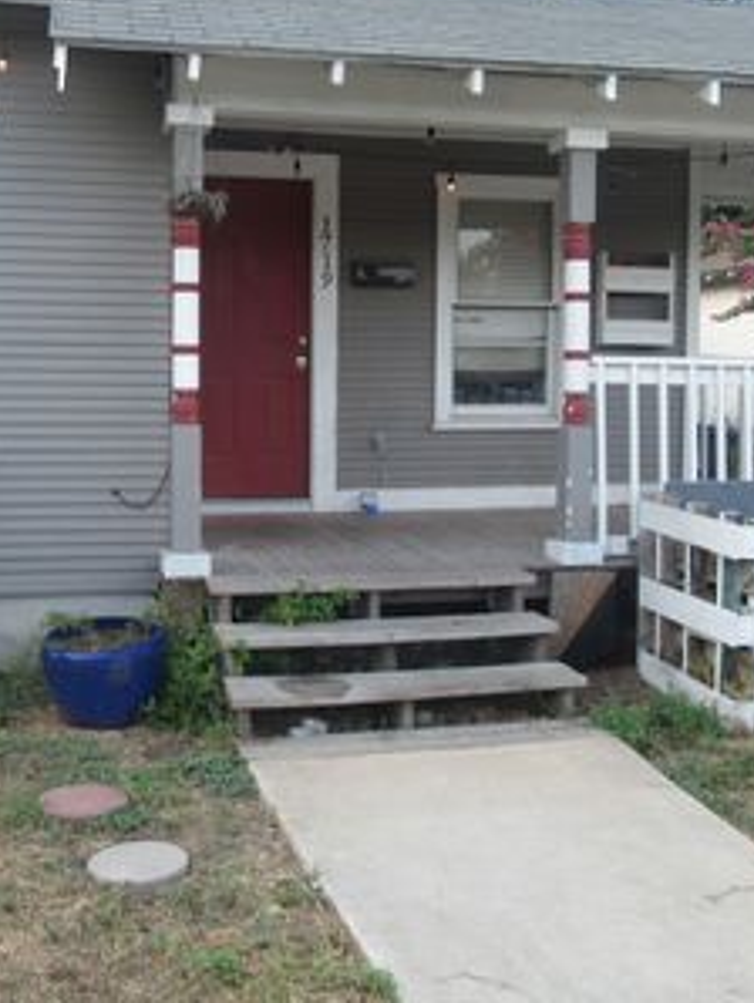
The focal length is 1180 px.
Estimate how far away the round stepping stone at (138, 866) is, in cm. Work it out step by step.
Opposite edges: (86, 863), (189, 863)
True size ≈ 32.0 cm
Size in pixels = 189 - 86 = 103 px
Depth = focal length × true size / size in pixels = 1180 × 32.0 / 103 = 366.6 cm
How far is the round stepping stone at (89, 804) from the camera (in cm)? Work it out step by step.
Opposite edges: (41, 806), (128, 797)
True size ≈ 30.8 cm
Size in pixels = √((128 - 41)² + (806 - 797)²) = 87 px
Depth = focal length × true size / size in pixels = 1180 × 30.8 / 87 = 417.7 cm
